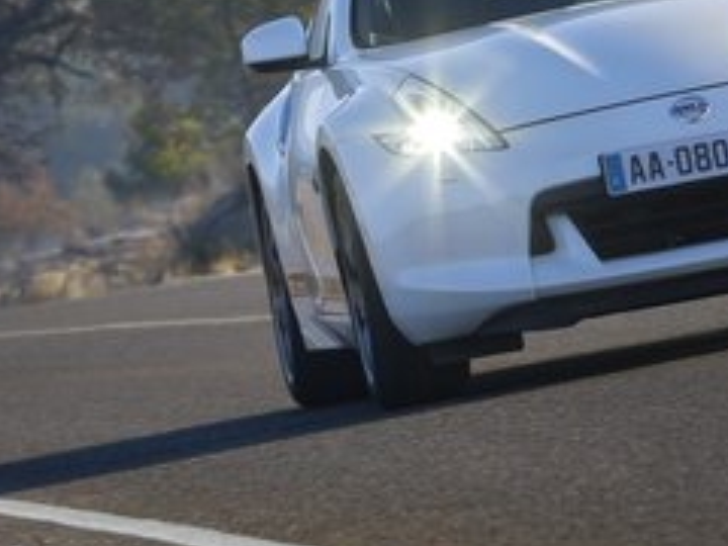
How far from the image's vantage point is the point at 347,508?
928 cm

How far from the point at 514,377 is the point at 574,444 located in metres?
2.31

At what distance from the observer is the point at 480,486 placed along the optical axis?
9.18 m

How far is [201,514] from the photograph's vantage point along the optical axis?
32.3ft

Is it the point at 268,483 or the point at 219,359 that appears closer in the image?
the point at 268,483

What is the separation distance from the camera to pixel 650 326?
44.7ft

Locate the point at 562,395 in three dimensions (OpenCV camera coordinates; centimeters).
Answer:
(60, 37, 1089)

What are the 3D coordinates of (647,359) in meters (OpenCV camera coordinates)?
(0.93, 0.28, 11.84)

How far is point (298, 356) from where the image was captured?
12238 millimetres

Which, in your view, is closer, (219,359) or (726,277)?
(726,277)

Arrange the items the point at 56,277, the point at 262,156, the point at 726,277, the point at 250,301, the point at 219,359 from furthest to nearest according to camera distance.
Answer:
the point at 56,277
the point at 250,301
the point at 219,359
the point at 262,156
the point at 726,277

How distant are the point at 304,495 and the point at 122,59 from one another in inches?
2405

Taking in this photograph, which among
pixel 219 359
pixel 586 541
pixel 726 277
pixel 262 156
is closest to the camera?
pixel 586 541

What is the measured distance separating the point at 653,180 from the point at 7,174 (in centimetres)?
5773

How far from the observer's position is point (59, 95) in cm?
6623

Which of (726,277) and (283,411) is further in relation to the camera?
(283,411)

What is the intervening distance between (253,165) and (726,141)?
293 cm

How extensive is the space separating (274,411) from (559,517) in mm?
4483

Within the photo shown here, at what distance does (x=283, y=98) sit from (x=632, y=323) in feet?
7.28

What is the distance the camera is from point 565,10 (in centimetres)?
1101

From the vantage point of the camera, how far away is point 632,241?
10182 mm

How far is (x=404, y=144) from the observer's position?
10.4 metres

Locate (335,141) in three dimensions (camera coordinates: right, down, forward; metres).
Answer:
(-0.09, -0.39, 10.61)
